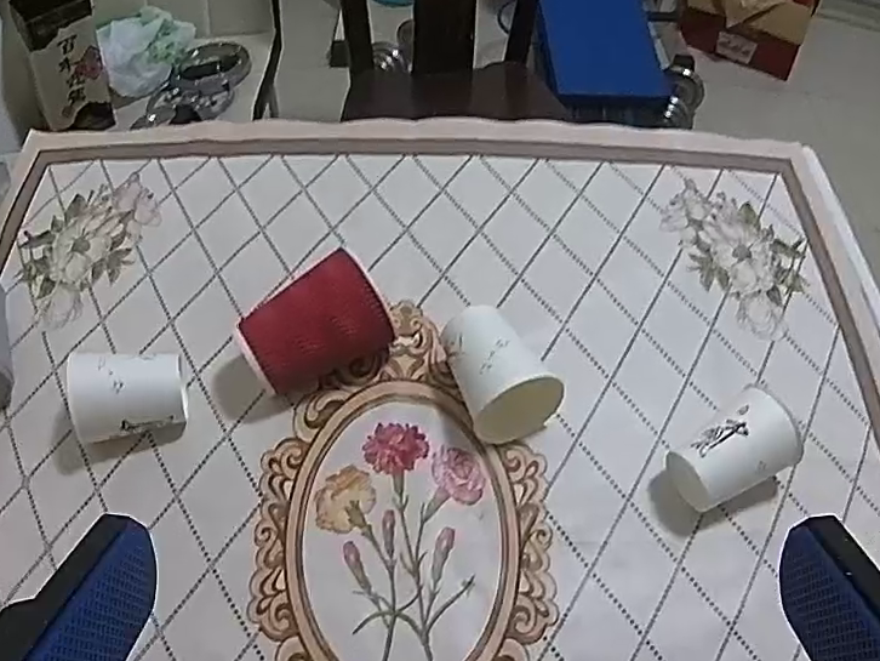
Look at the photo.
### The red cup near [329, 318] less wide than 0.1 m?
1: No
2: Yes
2

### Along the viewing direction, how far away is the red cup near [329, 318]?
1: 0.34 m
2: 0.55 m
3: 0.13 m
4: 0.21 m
2

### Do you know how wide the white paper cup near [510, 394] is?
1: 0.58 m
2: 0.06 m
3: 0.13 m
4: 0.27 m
2

